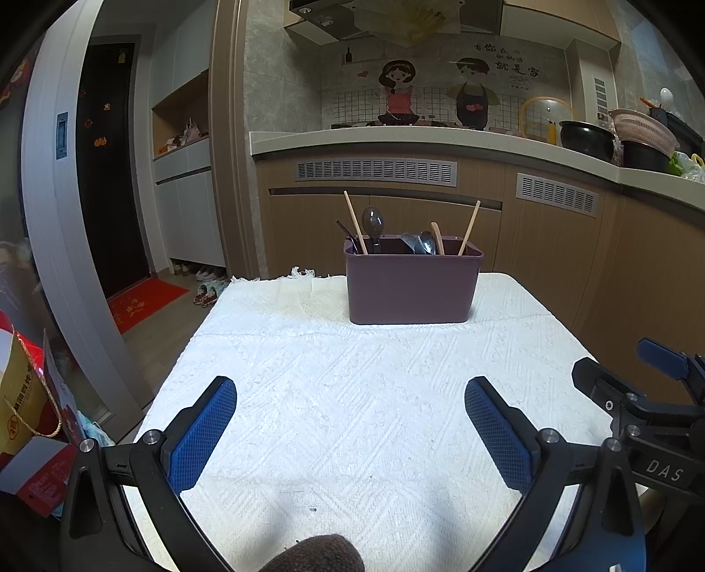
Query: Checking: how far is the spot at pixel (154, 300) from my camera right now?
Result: about 153.7 cm
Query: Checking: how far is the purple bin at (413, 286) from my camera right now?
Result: about 35.2 cm
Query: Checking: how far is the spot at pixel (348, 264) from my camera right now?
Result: about 34.5 cm
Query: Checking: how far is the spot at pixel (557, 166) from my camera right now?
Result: about 56.6 cm
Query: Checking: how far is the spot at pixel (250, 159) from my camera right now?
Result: about 96.8 cm
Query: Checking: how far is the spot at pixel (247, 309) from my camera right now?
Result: about 42.4 cm
